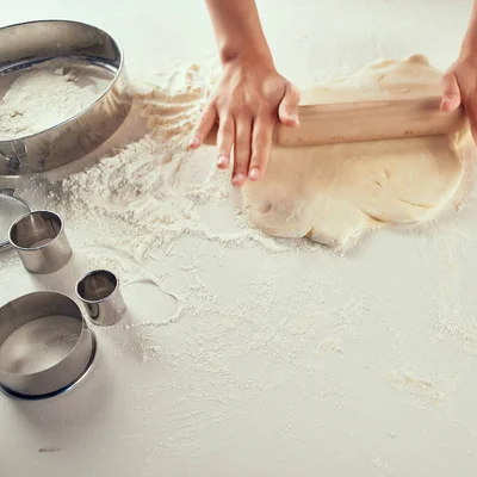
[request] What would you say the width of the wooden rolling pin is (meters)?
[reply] 0.05
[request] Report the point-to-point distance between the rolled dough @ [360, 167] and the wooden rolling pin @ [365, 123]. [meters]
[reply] 0.06
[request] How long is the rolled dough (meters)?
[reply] 0.31
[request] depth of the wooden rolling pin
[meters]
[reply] 1.37
